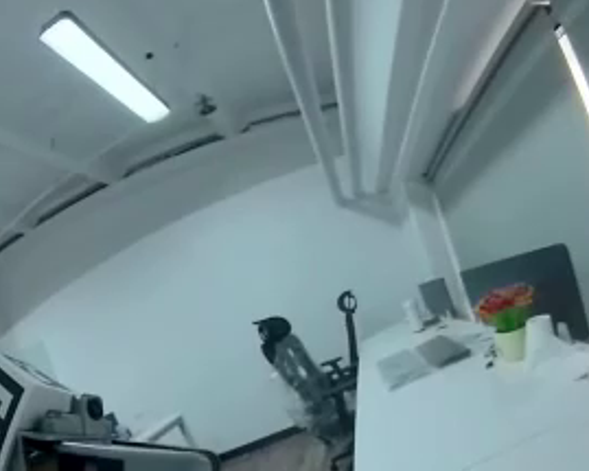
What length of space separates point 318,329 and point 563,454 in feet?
10.060

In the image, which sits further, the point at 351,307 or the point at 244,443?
the point at 244,443

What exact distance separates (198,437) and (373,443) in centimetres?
340.3

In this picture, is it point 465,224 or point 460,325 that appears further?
point 465,224

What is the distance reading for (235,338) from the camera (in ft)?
11.161

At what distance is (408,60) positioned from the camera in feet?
4.928

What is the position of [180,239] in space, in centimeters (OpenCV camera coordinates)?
(-117.2, 1.2, 375.6)

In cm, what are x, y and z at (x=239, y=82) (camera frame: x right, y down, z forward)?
(-57.6, -145.9, 348.2)

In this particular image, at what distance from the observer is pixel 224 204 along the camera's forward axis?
375.3 cm

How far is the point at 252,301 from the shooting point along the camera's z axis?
344.4 centimetres

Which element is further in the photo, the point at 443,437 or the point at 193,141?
the point at 193,141

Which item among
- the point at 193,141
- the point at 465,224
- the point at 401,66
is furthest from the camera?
the point at 193,141

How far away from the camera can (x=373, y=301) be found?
10.455 ft

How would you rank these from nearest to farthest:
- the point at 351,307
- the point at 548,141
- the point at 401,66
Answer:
the point at 548,141 → the point at 401,66 → the point at 351,307

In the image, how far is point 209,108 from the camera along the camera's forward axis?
3.010 m

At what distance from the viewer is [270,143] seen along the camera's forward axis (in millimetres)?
3858

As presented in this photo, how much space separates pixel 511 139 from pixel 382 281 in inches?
86.82

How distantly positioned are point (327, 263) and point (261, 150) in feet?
4.671

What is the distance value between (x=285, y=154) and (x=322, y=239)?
1014 mm

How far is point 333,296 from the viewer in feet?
10.764

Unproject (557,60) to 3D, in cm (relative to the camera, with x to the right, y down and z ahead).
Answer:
(69.7, -60.3, 81.1)

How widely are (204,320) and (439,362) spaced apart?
298.7cm

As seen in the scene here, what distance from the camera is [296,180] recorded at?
3.670 meters
